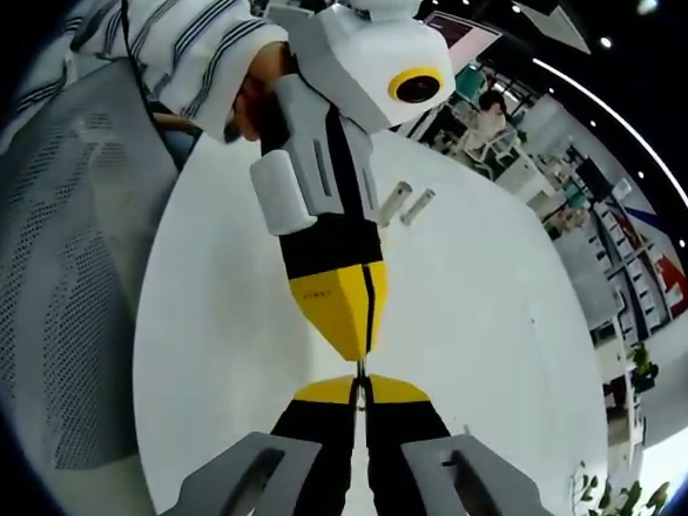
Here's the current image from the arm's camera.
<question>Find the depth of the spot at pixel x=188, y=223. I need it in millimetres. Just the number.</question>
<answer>209</answer>
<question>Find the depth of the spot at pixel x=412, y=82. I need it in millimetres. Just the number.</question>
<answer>90</answer>
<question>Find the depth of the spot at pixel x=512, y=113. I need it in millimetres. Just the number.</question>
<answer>3934</answer>
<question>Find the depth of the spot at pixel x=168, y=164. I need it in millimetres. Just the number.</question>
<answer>221</answer>
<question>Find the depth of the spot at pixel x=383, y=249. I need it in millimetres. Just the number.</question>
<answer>296</answer>
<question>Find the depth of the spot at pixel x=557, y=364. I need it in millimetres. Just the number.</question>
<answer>342</answer>
